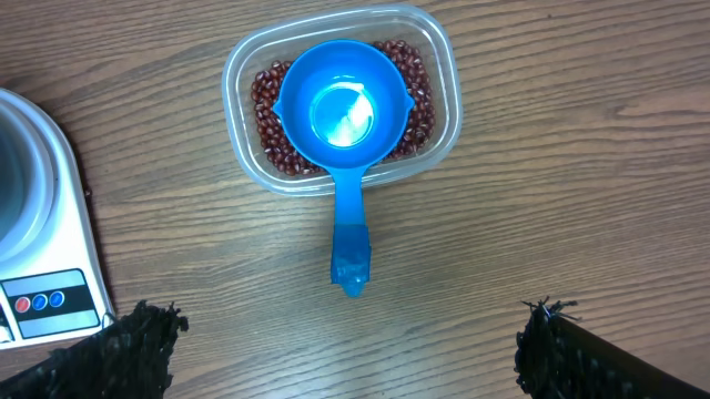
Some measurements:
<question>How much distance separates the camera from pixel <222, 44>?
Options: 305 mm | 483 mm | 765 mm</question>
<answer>305 mm</answer>
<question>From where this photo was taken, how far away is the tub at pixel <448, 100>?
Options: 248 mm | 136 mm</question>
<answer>248 mm</answer>
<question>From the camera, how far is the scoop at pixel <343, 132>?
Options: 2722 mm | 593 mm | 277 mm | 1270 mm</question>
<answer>277 mm</answer>
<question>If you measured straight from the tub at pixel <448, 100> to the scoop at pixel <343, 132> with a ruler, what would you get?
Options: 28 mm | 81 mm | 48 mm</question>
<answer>81 mm</answer>
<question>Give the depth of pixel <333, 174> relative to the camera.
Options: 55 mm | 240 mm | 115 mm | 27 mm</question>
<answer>240 mm</answer>
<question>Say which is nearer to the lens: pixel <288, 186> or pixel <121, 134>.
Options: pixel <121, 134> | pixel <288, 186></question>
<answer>pixel <288, 186></answer>
